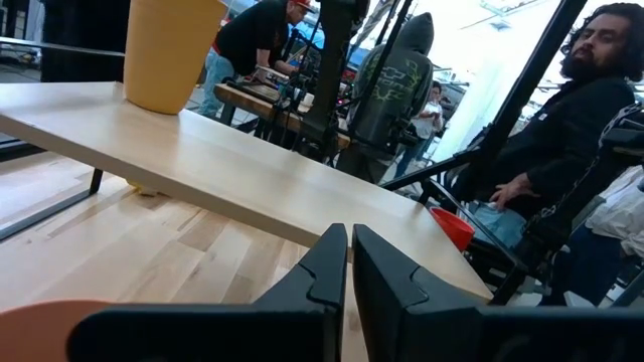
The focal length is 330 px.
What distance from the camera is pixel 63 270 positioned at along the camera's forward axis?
292 mm

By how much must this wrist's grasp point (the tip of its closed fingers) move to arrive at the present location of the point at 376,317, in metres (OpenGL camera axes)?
(0.002, -0.011, 0.036)

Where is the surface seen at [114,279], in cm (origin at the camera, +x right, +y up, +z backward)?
(-20.0, -9.1, -30.7)

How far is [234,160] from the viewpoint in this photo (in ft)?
1.00

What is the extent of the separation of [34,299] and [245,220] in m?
0.19

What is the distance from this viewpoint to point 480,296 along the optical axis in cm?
26.6

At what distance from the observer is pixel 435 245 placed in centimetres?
33.1

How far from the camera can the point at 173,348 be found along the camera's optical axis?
34mm

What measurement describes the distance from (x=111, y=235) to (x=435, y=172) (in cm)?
65.1

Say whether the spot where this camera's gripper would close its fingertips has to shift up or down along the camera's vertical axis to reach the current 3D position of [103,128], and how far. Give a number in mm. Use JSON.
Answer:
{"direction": "up", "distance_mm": 61}

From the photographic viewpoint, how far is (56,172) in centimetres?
42.4

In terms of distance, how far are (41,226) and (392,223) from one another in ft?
1.18

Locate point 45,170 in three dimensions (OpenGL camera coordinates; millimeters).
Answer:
(-362, 17, -418)

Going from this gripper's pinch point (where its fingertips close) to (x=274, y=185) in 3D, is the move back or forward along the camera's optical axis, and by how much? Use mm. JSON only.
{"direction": "forward", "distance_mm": 180}

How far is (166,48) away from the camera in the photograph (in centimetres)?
30.3

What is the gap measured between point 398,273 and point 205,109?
7.513 feet

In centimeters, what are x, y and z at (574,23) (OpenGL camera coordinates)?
(49.7, 31.8, -64.2)

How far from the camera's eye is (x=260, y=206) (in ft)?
0.78

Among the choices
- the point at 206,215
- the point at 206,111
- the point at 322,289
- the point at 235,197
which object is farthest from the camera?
the point at 206,111

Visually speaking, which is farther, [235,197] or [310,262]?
[235,197]

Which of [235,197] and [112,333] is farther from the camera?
[235,197]

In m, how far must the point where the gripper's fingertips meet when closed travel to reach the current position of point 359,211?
0.21

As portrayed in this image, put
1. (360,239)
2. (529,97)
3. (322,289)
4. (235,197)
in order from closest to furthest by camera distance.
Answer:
(322,289), (360,239), (235,197), (529,97)

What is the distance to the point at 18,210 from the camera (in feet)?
1.10

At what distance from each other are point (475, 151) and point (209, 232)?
60.4cm

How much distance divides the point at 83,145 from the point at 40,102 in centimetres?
7.5

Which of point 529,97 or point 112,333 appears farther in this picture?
point 529,97
